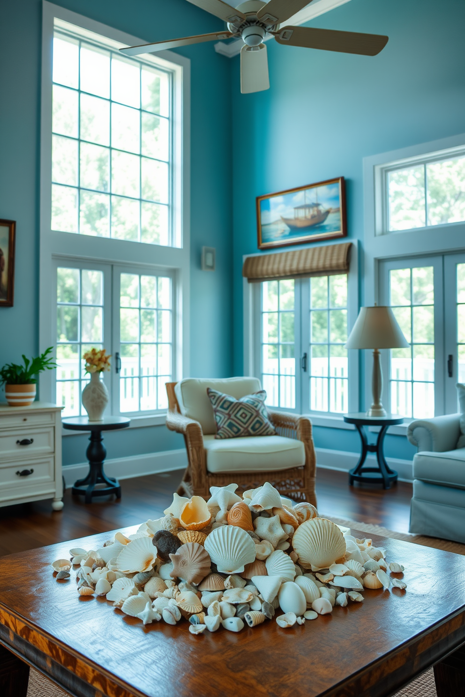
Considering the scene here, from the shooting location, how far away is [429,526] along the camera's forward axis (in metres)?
3.09

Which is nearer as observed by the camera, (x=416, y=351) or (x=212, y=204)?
(x=416, y=351)

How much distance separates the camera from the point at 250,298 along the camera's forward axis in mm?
5645

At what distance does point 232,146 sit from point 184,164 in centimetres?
77

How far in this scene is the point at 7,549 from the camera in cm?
301

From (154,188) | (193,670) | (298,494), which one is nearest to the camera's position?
(193,670)

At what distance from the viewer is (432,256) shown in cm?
434

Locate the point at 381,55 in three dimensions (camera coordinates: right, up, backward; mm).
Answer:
(1213, 2381, -4539)

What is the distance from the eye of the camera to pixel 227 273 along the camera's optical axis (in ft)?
18.8

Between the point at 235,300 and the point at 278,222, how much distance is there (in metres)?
0.92

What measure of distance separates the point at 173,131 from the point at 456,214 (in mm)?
2699

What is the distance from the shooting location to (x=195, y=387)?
3.85 metres

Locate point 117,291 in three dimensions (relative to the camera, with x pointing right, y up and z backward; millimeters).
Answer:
(-993, 496, -4824)

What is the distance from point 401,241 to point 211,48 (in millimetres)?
2860

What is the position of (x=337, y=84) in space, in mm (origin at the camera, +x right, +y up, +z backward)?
(914, 2295, -4855)

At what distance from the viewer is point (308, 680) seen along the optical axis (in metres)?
0.93

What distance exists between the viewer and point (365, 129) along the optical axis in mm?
4672

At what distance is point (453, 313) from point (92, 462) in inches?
114

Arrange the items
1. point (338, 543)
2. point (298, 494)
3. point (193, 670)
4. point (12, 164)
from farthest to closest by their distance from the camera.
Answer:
point (12, 164) → point (298, 494) → point (338, 543) → point (193, 670)

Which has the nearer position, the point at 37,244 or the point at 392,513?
the point at 392,513

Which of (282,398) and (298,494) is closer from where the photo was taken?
(298,494)

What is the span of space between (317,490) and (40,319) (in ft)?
8.03

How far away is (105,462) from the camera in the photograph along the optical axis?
15.1ft
